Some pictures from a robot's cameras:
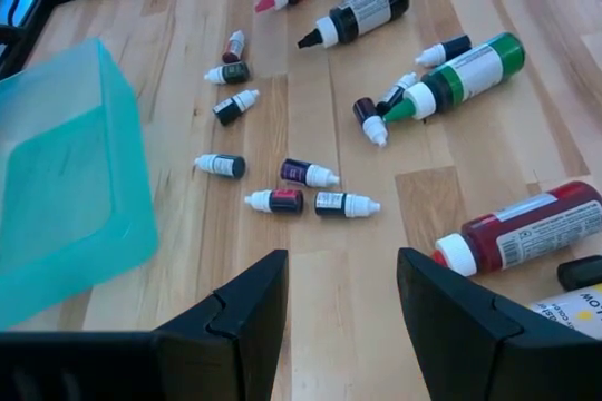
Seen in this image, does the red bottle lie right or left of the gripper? right
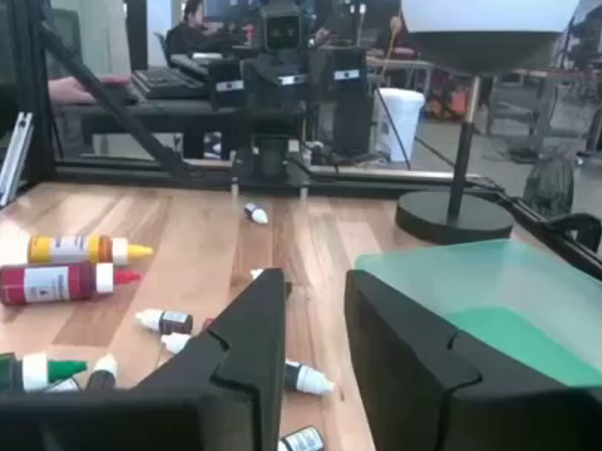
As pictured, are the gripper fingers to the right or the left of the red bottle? right
